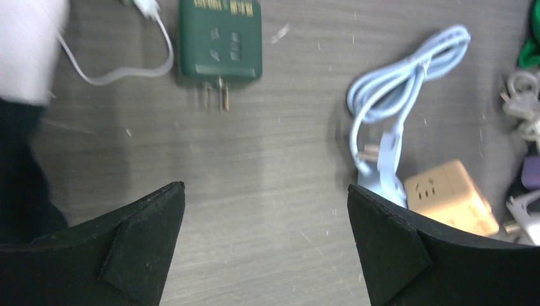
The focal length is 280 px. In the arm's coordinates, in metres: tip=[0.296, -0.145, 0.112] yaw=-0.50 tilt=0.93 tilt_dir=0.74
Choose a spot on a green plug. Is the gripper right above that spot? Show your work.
Green plug: pixel (220, 39)
Going straight down, the gripper lands at: (220, 173)
Gap right in the picture ≈ -0.015 m
Gap up in the picture ≈ 0.093 m
Picture right, in the arm's axes = (cos(yaw), sin(yaw)) = (cos(-0.50), sin(-0.50)) = (0.878, -0.479)
Picture up, in the arm's axes = (-sin(yaw), cos(yaw)) = (0.479, 0.878)
Move = gap right × picture right + gap up × picture up = -0.015 × (0.878, -0.479) + 0.093 × (0.479, 0.878) = (0.031, 0.089) m
Target = tip + move = (0.296, -0.145) + (0.031, 0.089) = (0.327, -0.056) m
Distance to move = √(0.031² + 0.089²) = 0.094 m
Lined up (within 0.02 m)? 0.094 ≥ 0.02, so no
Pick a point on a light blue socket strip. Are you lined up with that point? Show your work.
Light blue socket strip: pixel (394, 82)
Going straight down, the gripper lands at: (220, 173)
Gap right in the picture ≈ 0.173 m
Gap up in the picture ≈ 0.091 m
Picture right, in the arm's axes = (cos(yaw), sin(yaw)) = (cos(-0.50), sin(-0.50)) = (0.878, -0.479)
Picture up, in the arm's axes = (-sin(yaw), cos(yaw)) = (0.479, 0.878)
Move = gap right × picture right + gap up × picture up = 0.173 × (0.878, -0.479) + 0.091 × (0.479, 0.878) = (0.195, -0.003) m
Target = tip + move = (0.296, -0.145) + (0.195, -0.003) = (0.491, -0.148) m
Distance to move = √(0.195² + (-0.003)²) = 0.195 m
Lined up (within 0.02 m)? 0.195 ≥ 0.02, so no
